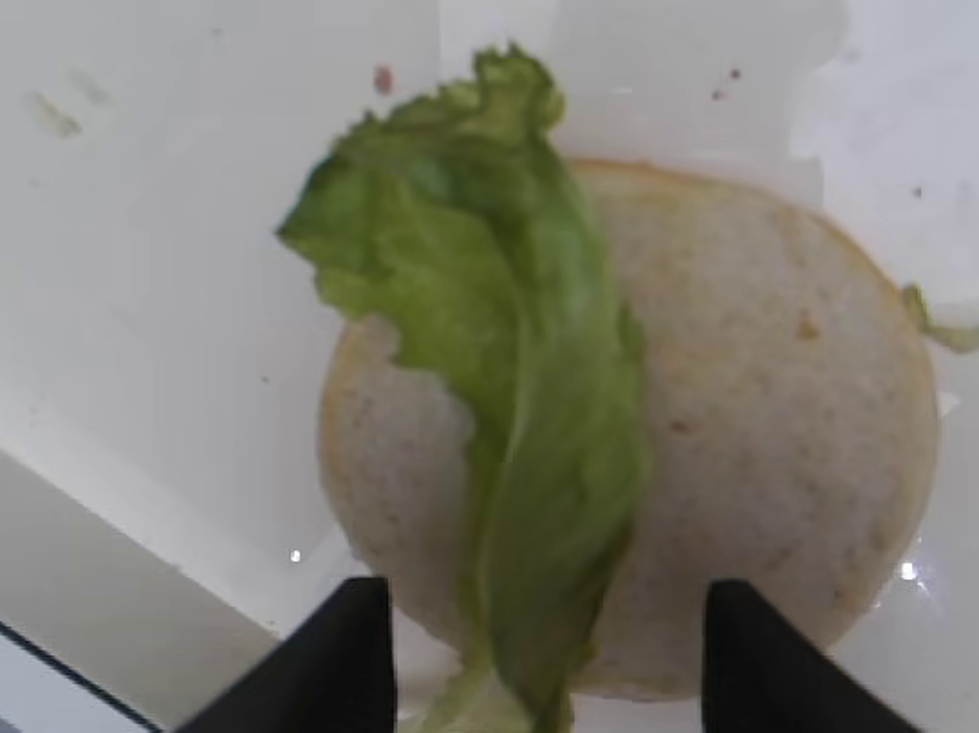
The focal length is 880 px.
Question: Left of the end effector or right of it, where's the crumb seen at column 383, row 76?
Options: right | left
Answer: left

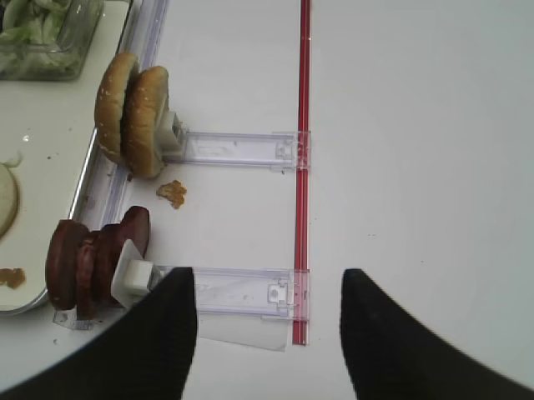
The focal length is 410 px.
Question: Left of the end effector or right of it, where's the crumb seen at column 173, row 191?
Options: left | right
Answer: left

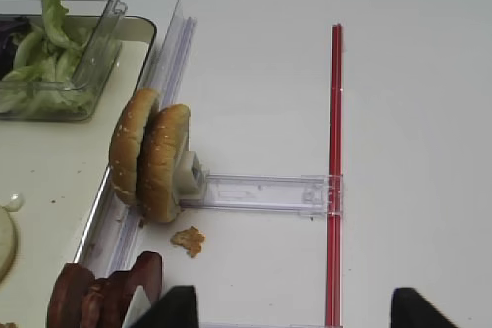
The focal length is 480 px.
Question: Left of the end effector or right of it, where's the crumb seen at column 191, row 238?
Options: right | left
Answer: left

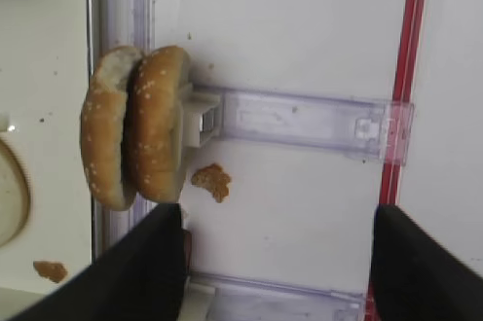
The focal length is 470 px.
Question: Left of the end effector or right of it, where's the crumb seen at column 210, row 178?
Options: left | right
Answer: left

